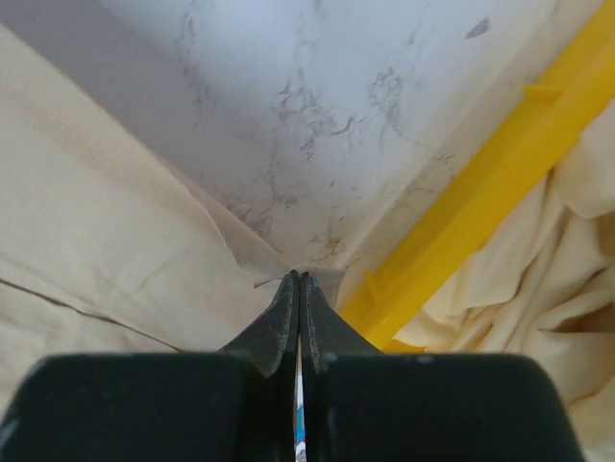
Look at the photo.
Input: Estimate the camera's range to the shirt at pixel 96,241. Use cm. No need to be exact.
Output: 22 centimeters.
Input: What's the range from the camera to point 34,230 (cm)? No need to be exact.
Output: 21 centimeters.
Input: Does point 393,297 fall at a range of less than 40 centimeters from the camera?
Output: Yes.
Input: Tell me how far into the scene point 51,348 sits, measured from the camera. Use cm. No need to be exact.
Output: 24 centimeters.
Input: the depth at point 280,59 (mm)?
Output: 183 millimeters.
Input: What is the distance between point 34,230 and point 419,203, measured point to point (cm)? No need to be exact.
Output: 22 centimeters.
